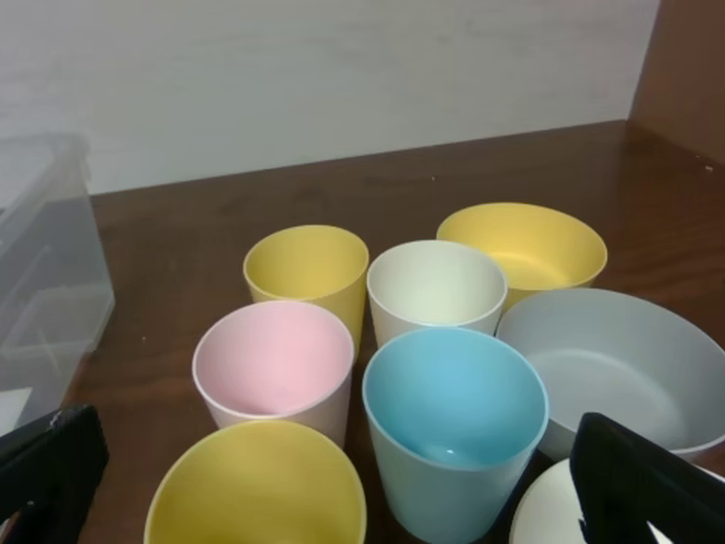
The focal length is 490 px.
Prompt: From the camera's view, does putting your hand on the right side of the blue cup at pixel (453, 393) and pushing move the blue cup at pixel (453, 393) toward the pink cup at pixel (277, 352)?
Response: Yes.

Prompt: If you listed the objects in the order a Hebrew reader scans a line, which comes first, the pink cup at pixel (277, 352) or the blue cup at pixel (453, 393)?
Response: The blue cup.

